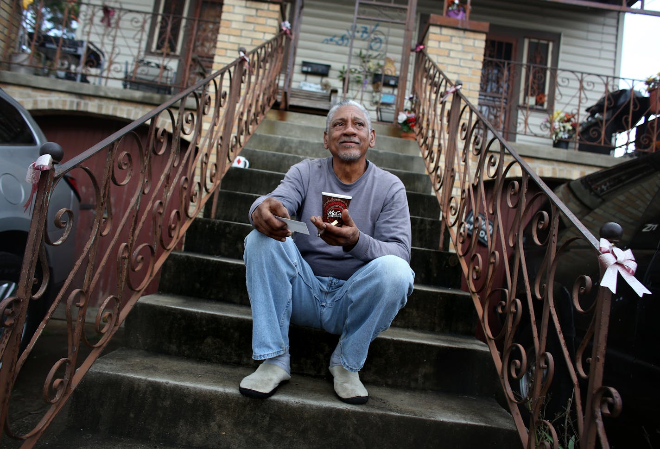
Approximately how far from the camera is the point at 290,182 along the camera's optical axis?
203 centimetres

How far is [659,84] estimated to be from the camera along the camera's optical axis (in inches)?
183

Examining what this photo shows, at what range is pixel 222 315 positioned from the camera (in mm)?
1979

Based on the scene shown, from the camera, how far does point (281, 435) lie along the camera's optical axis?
1.64 meters

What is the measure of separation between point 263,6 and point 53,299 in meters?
3.26

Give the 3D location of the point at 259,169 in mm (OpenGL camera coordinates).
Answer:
(-554, 429, -3400)

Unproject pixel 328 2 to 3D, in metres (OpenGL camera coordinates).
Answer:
(-0.02, 3.68, -7.20)

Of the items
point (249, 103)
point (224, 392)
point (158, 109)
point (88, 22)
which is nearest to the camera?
point (224, 392)

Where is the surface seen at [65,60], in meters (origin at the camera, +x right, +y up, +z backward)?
(-3.45, 2.14, -5.64)

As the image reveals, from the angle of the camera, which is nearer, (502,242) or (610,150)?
(502,242)

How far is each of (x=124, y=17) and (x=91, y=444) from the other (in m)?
7.16

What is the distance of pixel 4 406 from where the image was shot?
126 cm

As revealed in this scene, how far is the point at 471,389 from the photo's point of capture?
77.9 inches

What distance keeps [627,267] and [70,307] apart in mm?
1764

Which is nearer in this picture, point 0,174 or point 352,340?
point 352,340

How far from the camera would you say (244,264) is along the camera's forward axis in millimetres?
2314

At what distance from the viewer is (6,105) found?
2.63 metres

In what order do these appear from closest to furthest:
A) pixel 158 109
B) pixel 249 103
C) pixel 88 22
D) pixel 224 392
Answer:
pixel 224 392 → pixel 158 109 → pixel 249 103 → pixel 88 22

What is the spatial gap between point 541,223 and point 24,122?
297 centimetres

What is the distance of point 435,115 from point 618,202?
1594 mm

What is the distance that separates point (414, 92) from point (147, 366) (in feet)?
12.4

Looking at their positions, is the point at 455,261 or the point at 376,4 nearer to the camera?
the point at 455,261

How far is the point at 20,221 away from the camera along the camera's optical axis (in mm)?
2236
